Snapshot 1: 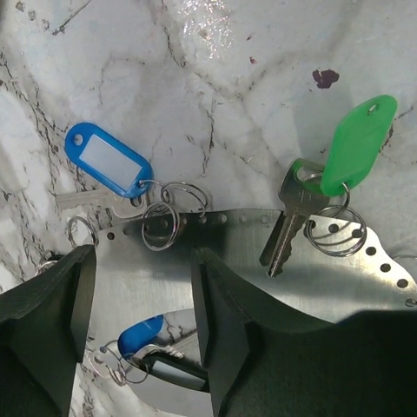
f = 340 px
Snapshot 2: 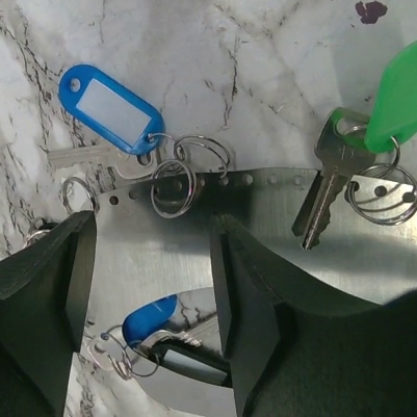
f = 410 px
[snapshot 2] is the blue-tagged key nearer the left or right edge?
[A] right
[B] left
[B] left
